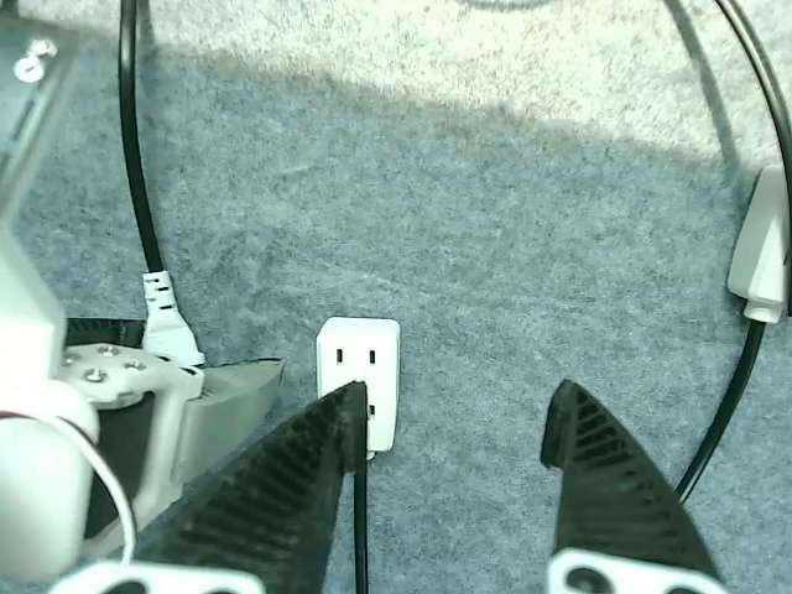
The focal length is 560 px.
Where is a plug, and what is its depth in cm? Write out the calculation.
Position in the image: (760, 262)
Opposite edges: (756, 319), (763, 169)
Span in the image = √((763 − 756)² + (319 − 169)²) = 150 px
Physical span ≈ 5.6 cm
Distance = focal length × physical span / span in the image = 560 × 5.6 / 150 = 20.9 cm
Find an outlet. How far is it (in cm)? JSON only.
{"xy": [355, 347], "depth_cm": 20.3}
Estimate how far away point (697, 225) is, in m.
0.21
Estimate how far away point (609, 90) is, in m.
0.21
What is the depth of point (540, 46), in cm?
20.5
